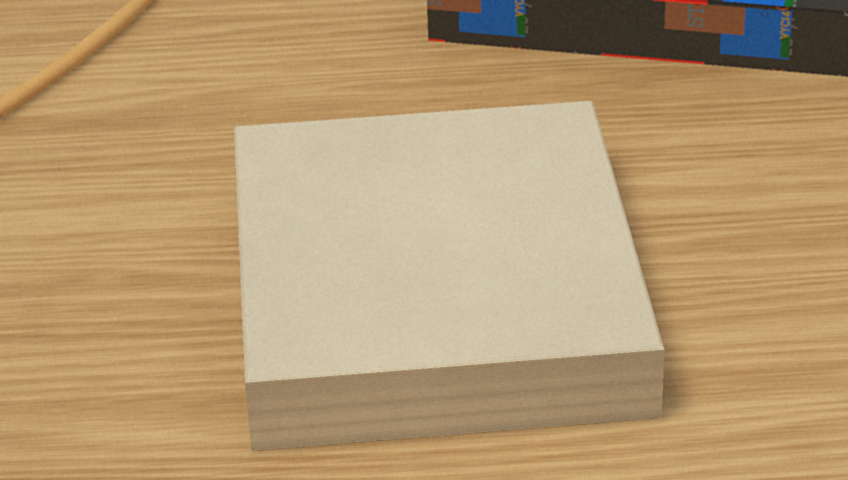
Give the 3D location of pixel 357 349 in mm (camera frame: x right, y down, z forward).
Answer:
(-15, 25, 527)

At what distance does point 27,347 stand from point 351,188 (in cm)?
9.0

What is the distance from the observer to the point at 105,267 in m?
0.594

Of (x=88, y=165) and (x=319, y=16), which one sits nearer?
(x=88, y=165)

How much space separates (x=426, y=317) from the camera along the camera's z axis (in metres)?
0.536

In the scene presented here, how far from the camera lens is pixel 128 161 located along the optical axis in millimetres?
635

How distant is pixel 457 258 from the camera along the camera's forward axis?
555 mm

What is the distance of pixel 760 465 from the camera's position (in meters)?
0.523

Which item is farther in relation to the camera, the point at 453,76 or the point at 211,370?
the point at 453,76

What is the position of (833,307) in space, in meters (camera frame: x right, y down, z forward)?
(0.102, 0.017, 0.571)

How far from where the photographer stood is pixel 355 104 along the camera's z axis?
0.656 m

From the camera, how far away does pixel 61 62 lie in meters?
0.671

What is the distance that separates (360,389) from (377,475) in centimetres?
2.0

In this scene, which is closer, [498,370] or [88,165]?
[498,370]

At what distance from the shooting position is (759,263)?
587 mm

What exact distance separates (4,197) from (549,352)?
0.580ft

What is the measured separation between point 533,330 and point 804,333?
0.075m
